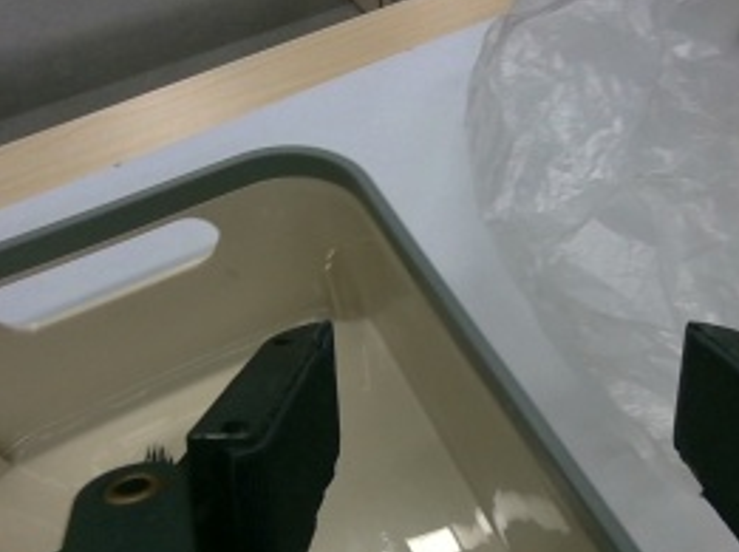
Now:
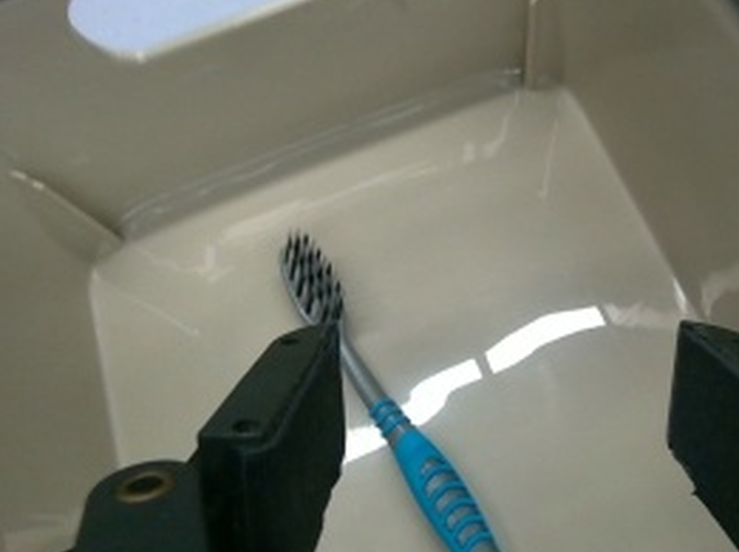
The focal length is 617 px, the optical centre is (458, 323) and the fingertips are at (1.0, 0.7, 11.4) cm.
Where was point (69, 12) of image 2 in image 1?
out of view
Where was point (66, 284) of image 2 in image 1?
out of view
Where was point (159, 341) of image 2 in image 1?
[37, 547]
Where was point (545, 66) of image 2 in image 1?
[349, 304]
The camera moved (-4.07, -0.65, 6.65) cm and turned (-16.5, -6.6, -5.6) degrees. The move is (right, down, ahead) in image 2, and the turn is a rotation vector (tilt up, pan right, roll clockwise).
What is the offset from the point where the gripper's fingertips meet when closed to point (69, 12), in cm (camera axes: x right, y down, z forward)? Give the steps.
Match in image 1: out of view, so can't triangulate
Estimated depth ≈ 15.1 cm
Right of the camera = (x - centre x) * depth / focal length = (69 - 458) * 15.1 / 617 = -9.5 cm
Down from the camera = (y - centre y) * depth / focal length = (12 - 323) * 15.1 / 617 = -7.6 cm
Offset = (right, down, depth) - fingertips = (-9.5, -7.6, 15.1) - (1.0, 0.7, 11.4) = (-10.5, -8.3, 3.7) cm
Between the fingers? no
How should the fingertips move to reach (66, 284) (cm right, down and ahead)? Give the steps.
Match in image 1: out of view, so can't triangulate
Estimated depth ≈ 19.0 cm
Right of the camera = (x - centre x) * depth / focal length = (66 - 458) * 19.0 / 617 = -12.1 cm
Down from the camera = (y - centre y) * depth / focal length = (284 - 323) * 19.0 / 617 = -1.2 cm
Offset = (right, down, depth) - fingertips = (-12.1, -1.2, 19.0) - (1.0, 0.7, 11.4) = (-13.1, -1.9, 7.6) cm
Between the fingers? no
